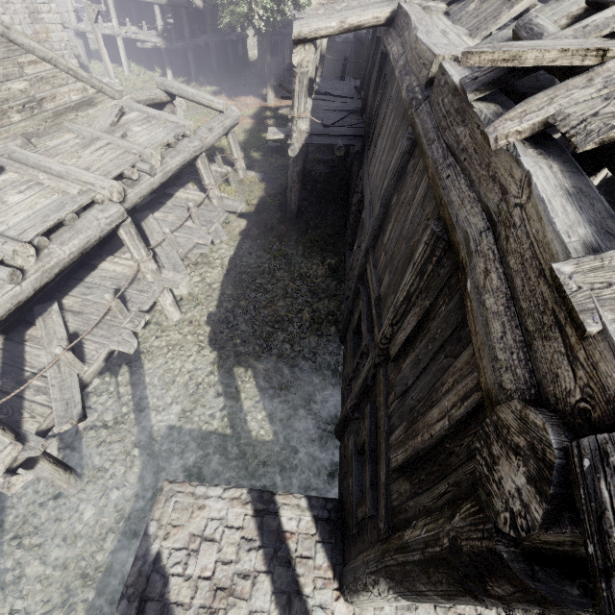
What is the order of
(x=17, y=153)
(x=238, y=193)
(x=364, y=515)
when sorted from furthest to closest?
(x=238, y=193) → (x=17, y=153) → (x=364, y=515)

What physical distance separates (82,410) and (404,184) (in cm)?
710

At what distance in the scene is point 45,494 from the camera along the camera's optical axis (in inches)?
274

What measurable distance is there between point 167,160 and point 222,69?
84.5ft

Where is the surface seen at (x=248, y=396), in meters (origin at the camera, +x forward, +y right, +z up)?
(8.29, -1.59, -2.40)

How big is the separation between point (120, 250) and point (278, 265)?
4884 millimetres

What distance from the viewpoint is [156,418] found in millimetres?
7961

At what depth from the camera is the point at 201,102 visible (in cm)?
1091

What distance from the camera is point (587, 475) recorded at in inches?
43.4

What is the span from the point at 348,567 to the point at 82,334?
6655 millimetres

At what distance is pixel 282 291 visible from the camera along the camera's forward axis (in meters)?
10.2

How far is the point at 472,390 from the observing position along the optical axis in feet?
6.79

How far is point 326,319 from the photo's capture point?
9.70 metres

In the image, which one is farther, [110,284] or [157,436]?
[110,284]

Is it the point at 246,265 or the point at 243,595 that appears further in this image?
the point at 246,265

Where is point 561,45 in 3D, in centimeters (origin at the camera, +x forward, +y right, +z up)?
(220, 181, 187)

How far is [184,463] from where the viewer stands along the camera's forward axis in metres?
7.32

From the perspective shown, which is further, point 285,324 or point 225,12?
point 225,12

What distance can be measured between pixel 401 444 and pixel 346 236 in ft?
26.4

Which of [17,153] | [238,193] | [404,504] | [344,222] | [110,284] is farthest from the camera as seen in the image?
[238,193]

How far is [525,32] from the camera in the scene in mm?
2928

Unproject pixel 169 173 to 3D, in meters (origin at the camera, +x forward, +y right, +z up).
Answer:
(8.53, -3.83, 3.72)

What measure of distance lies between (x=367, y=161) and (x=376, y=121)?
922mm
